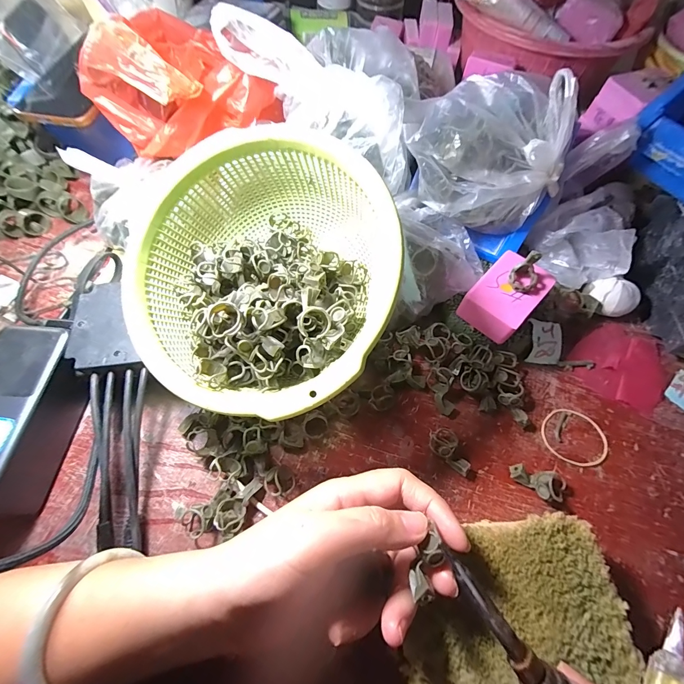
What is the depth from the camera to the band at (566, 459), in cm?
27.8
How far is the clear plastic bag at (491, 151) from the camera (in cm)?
28.5
